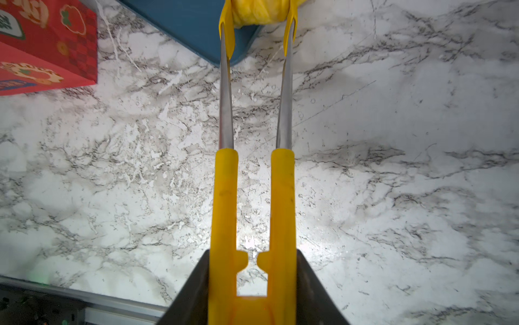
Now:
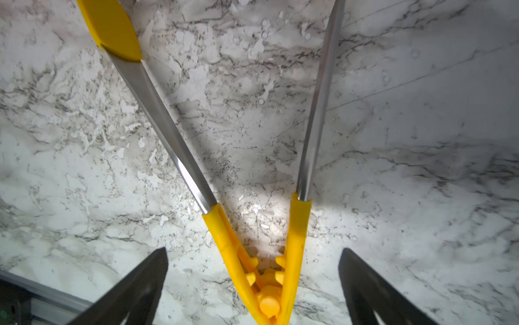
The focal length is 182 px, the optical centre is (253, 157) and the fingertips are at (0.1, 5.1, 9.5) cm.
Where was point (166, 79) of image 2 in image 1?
[178, 134]
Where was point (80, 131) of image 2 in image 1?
[125, 174]
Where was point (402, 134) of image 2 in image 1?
[316, 145]
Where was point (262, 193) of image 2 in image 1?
[243, 194]
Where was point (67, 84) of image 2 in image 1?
[117, 146]
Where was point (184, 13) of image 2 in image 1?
[186, 97]
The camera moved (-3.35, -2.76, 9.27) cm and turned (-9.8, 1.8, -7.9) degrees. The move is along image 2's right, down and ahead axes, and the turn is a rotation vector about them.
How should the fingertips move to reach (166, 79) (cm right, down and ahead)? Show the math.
Match in image 1: (178, 134)
Lens distortion: small, but non-square pixels can throw off triangulation
Depth ≈ 16.0 cm
Right of the camera ≈ -7.6 cm
Down from the camera ≈ -6.4 cm
From the fingertips = (right, down, depth) - fingertips = (-7.6, -6.4, 16.0) - (0.1, 5.1, 9.5) = (-7.7, -11.5, 6.5) cm
Between the fingers? no
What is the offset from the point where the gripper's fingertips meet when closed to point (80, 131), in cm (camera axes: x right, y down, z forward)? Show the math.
Match in image 1: (125, 174)
Lens distortion: small
With the camera's turn undone = (125, 174) rotated by (9.8, -1.8, 7.9) degrees = (116, 124)
Disparity in x = 116 - 80 = 36 px
Pixels from centre = 116 - 253 = -137 px
Depth = (focal length × move right - pixels from centre × move ahead) / disparity = (182 × (-3.35) - (-137) × 9.27) / 36 = (-609.7 - (-1269.99)) / 36 = 660.29 / 36 = 18.3 cm
Right of the camera = (x - centre x) × depth / focal length = (80 - 253) × 18.3 / 182 = -17.4 cm
Down from the camera = (y - centre y) × depth / focal length = (131 - 157) × 18.3 / 182 = -2.6 cm
From the fingertips = (right, down, depth) - fingertips = (-17.4, -2.6, 18.3) - (0.1, 5.1, 9.5) = (-17.5, -7.7, 8.8) cm
Between the fingers? no
